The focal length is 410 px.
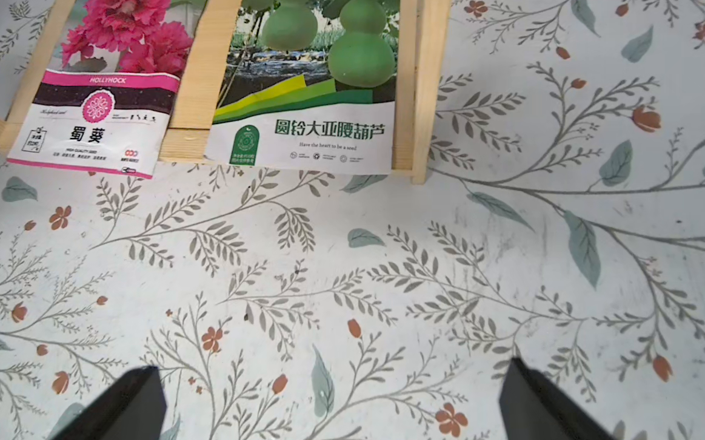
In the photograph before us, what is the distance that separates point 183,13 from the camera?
28.7 cm

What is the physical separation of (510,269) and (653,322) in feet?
0.240

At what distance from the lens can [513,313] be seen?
240mm

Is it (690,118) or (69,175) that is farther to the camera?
(69,175)

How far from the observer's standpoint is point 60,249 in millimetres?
282

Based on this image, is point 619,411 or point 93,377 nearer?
point 619,411

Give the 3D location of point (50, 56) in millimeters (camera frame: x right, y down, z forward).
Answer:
(-242, -122, 302)

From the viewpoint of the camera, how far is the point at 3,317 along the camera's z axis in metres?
0.273

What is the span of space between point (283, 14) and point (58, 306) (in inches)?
9.42

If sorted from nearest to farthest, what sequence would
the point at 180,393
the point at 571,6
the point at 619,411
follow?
the point at 619,411 < the point at 180,393 < the point at 571,6

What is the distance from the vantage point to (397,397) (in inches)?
9.36

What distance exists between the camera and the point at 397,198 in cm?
26.4

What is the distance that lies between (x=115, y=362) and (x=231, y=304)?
0.077m

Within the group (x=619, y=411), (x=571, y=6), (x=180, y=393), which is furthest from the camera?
(x=571, y=6)

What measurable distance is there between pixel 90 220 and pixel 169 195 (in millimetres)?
58

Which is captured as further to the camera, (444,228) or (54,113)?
(54,113)

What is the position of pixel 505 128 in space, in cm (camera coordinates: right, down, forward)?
(10.0, -5.7, 26.6)

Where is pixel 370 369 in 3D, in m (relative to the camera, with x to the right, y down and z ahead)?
(0.009, 0.076, 0.242)

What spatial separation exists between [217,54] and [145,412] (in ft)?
0.824

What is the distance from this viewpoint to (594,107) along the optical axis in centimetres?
26.2

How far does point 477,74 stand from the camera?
0.277 metres

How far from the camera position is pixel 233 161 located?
250 mm

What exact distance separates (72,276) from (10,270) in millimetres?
50
